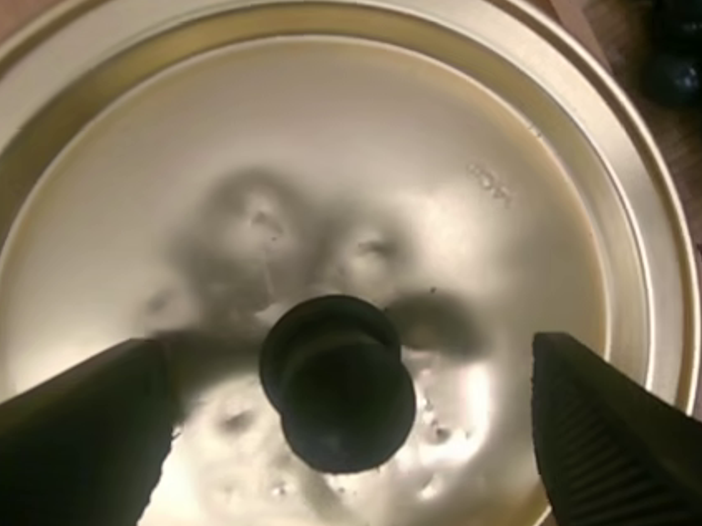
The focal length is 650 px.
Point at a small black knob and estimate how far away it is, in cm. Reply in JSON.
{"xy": [337, 384], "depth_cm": 10.6}
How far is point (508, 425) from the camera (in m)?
0.146
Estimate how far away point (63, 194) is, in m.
0.125
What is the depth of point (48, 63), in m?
0.117
